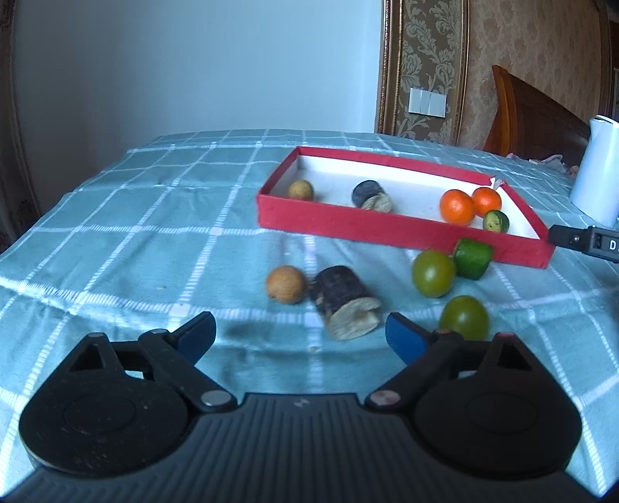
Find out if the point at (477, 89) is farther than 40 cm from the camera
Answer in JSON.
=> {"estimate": true}
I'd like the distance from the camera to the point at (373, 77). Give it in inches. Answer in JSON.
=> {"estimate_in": 32.0}
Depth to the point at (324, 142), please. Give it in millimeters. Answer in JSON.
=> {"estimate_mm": 582}
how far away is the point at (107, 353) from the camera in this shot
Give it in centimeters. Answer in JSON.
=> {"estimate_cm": 7.1}
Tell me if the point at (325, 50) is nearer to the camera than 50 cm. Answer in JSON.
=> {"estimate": false}
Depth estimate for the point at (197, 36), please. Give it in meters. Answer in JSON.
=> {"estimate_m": 0.650}
